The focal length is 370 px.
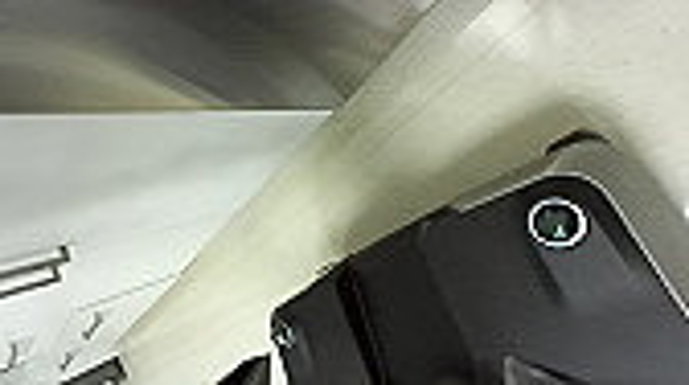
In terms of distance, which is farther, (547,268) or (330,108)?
(330,108)

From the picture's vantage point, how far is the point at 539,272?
416mm

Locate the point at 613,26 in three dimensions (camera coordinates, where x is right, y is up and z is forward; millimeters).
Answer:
(416, 257, 571)

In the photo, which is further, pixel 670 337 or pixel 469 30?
pixel 469 30

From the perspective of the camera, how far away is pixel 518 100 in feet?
2.187

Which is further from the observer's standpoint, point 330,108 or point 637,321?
point 330,108

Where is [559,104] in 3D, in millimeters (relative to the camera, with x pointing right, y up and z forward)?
(367, 150, 628)

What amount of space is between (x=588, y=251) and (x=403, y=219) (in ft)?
1.568

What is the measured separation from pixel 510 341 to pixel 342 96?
60.2 cm

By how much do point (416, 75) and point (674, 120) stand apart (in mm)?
429

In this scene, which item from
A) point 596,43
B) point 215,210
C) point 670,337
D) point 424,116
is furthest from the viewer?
point 215,210

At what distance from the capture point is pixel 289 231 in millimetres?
1118

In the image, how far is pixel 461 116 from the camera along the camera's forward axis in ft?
2.403

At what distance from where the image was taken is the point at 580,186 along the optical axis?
0.382m

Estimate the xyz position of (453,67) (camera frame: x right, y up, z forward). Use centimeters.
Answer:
(21.5, 24.6, 72.7)

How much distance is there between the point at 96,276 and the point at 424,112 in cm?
96.3

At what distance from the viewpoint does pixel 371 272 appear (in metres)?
0.646

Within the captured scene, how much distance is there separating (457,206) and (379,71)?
0.446 metres

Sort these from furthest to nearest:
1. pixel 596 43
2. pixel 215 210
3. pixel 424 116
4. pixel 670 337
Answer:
1. pixel 215 210
2. pixel 424 116
3. pixel 596 43
4. pixel 670 337

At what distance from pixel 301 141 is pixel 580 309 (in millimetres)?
718

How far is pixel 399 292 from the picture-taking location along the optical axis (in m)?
0.600

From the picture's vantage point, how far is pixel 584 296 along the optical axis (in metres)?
0.388

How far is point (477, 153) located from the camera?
2.371 feet
